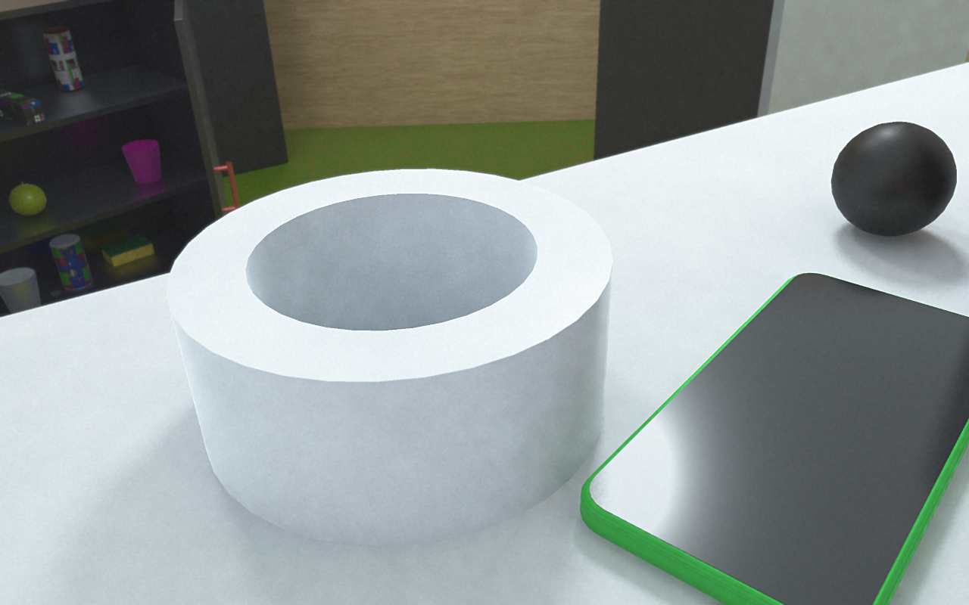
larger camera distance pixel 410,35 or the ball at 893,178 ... Pixel 410,35.
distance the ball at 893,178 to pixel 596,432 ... 158 mm.
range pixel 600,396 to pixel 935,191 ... 164 mm.
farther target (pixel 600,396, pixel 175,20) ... Pixel 175,20.
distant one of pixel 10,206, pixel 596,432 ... Pixel 10,206.
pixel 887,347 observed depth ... 247 mm.
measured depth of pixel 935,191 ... 299 mm.
